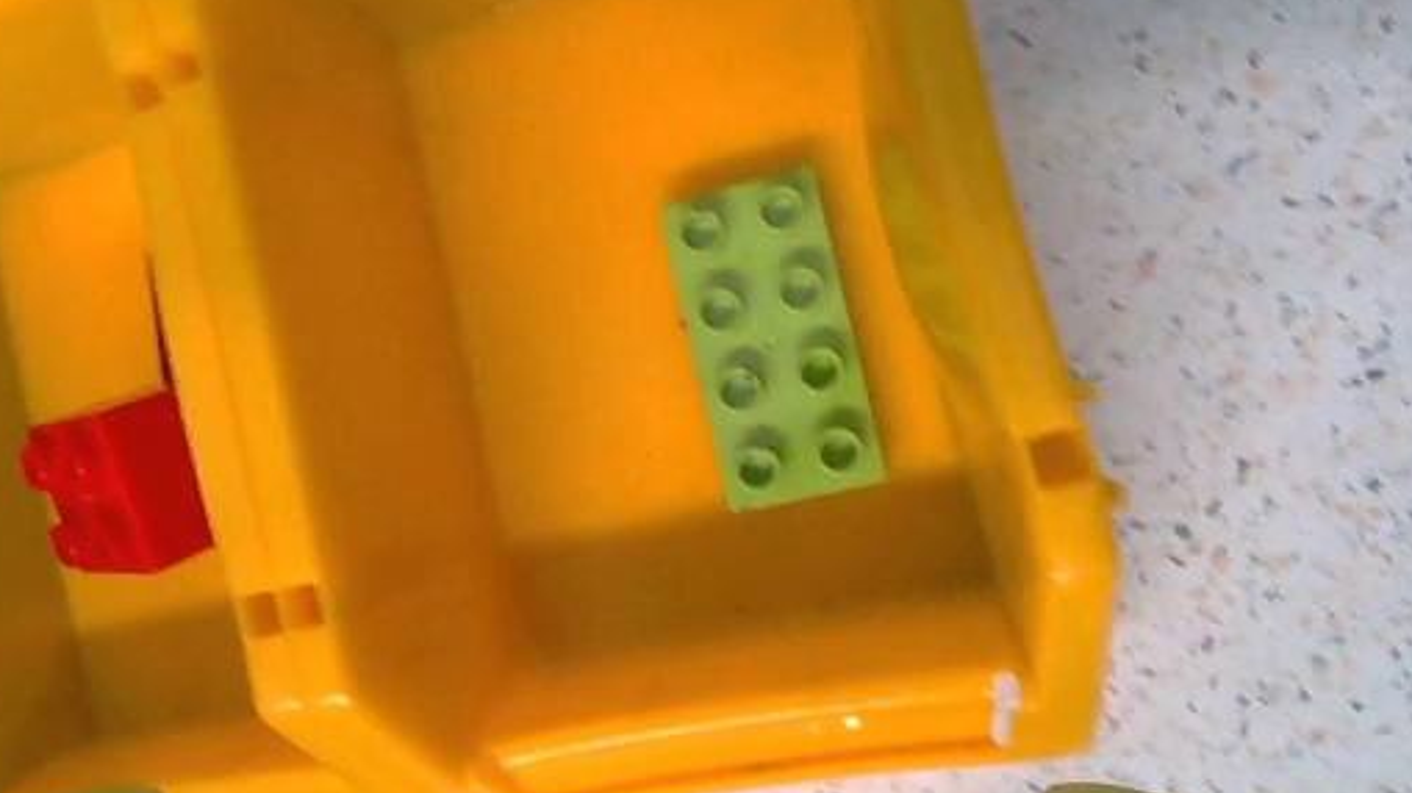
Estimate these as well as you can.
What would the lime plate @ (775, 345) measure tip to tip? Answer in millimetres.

64 millimeters

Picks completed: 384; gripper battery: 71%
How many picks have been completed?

384 picks

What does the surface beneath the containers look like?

It is a pale surface covered with small dark and brownish speckles.

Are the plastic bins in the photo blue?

No, they are yellow-orange.

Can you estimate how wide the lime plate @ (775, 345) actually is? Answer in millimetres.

31 millimeters

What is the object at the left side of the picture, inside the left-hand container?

A red toy building brick.

